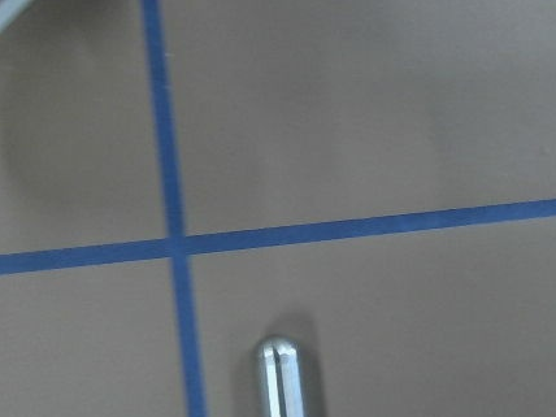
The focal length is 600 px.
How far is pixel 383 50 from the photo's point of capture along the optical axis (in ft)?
1.086

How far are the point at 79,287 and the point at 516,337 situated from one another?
0.232 meters

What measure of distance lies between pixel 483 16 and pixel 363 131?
0.098 meters

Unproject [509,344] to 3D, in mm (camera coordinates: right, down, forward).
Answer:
(127, 75, 321)

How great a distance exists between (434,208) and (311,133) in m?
0.079

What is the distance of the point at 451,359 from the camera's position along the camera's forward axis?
32.0cm

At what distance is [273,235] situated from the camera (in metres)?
0.321

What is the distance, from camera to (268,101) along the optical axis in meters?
0.326

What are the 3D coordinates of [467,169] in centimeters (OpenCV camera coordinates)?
(10.5, -2.2, 32.8)

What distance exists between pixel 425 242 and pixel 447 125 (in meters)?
0.066

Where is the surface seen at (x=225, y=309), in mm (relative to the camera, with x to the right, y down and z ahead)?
(-27, 53, 317)

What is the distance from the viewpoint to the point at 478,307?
322 mm

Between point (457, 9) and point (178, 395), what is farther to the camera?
point (457, 9)

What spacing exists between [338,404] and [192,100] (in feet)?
0.582

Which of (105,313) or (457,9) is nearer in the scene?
(105,313)

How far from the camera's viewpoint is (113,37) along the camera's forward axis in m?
0.325

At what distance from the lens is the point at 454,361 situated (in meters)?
0.319

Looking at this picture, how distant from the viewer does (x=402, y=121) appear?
0.329 metres

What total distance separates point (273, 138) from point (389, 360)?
5.27 inches

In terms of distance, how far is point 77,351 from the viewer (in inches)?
12.30

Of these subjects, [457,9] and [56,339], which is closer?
[56,339]
